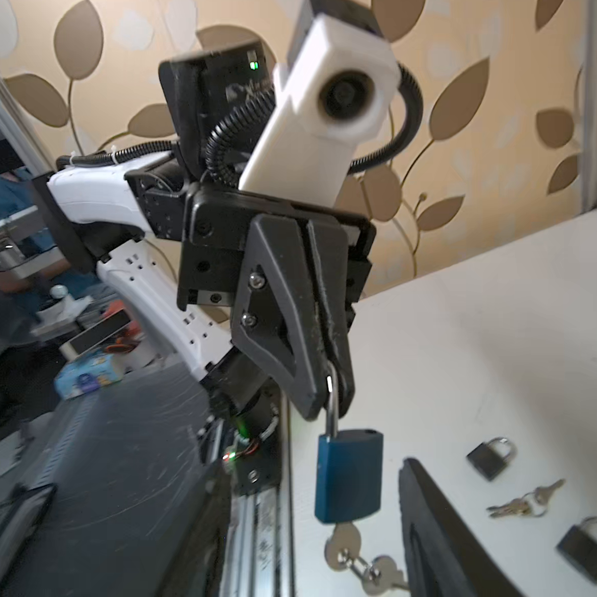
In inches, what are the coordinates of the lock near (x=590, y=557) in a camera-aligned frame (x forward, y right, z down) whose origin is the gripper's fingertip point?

(8.0, 9.4, 6.8)

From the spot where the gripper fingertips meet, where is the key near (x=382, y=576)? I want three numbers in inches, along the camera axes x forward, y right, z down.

(-1.4, 0.5, -0.1)

